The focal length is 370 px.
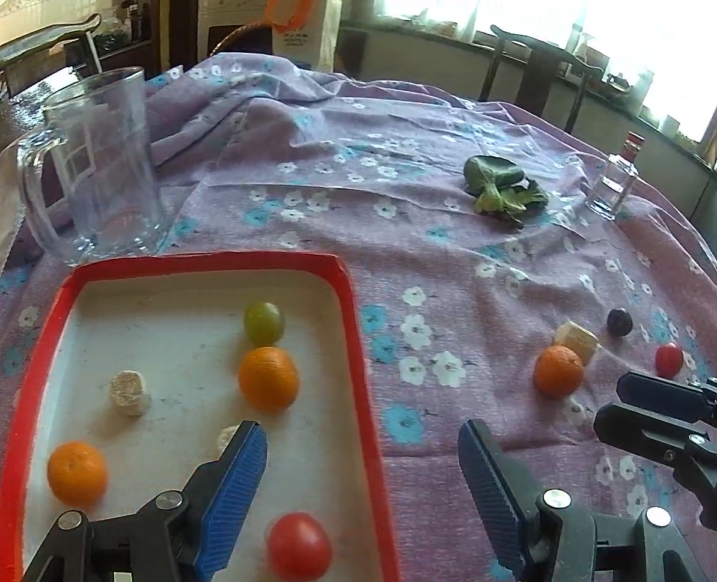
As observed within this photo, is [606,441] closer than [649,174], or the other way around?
[606,441]

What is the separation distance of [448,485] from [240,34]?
6.311 feet

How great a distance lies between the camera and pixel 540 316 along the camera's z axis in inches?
11.17

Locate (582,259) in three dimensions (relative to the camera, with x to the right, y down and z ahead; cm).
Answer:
(25.1, -4.1, 36.2)

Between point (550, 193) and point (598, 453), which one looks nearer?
point (598, 453)

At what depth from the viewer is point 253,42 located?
1.42 m

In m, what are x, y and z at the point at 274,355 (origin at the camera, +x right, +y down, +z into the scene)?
(-0.044, 0.033, 0.186)

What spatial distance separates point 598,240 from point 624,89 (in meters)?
1.40

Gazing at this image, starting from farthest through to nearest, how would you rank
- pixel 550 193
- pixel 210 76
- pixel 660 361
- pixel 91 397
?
pixel 550 193 > pixel 210 76 > pixel 660 361 > pixel 91 397

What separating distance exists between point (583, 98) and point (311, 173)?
4.457 feet

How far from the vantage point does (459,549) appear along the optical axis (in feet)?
0.50

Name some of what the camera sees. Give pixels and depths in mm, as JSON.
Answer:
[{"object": "tray", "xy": [357, 378], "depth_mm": 198}]

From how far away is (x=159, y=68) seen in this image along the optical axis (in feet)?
4.01

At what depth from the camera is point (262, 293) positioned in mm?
250

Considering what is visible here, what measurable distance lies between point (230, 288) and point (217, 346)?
46 millimetres

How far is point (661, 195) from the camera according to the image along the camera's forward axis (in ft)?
1.46

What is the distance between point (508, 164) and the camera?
413mm

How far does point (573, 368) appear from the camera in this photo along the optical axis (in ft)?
0.70
